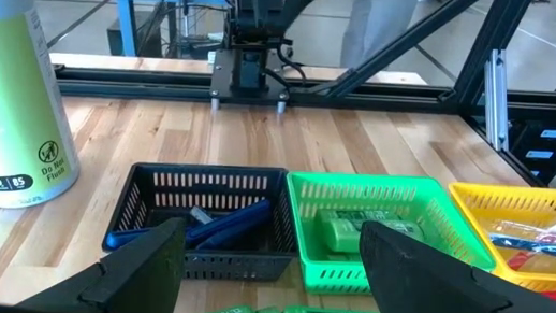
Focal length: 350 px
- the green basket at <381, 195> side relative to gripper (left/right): Right.
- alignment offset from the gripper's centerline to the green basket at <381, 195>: Right 5.2 in and down 3.1 in.
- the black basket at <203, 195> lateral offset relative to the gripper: Left 2.0 in.
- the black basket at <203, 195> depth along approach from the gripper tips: 9.4 in.
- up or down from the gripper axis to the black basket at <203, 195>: Down.
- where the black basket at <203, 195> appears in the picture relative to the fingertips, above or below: Above.
